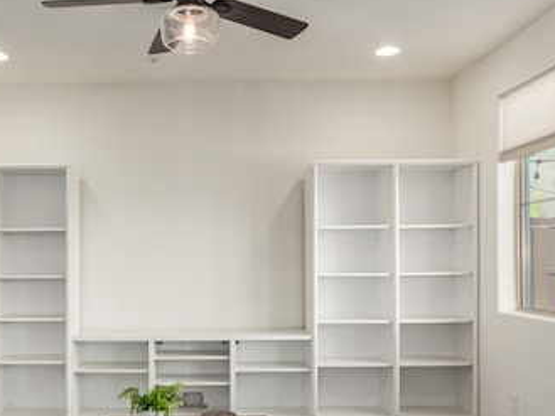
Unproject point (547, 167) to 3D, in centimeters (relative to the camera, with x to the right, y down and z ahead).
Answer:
(167, -24, 417)

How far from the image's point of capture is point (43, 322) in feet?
14.9

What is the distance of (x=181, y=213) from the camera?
4.92m

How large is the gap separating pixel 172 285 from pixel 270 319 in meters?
0.83

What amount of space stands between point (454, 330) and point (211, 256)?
6.59 ft

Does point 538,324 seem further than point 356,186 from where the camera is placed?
No

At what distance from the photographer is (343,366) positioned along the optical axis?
15.1 feet

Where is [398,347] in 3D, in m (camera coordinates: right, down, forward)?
(0.88, 1.04, 4.60)

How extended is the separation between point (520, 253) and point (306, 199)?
1.56m

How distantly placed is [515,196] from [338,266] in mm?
1347

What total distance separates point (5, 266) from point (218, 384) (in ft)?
6.31

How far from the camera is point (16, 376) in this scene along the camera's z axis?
179 inches

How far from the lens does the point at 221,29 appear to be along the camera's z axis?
3899 mm

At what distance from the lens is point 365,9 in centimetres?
378

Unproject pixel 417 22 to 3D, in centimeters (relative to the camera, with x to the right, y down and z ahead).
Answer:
(83, -112, 403)

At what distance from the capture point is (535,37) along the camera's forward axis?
4.11 meters

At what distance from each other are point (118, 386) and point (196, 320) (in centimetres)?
80

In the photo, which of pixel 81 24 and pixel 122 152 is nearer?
pixel 81 24

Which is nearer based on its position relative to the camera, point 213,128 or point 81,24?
point 81,24

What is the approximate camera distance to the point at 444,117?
5.28 m

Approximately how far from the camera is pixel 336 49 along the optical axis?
4.42m
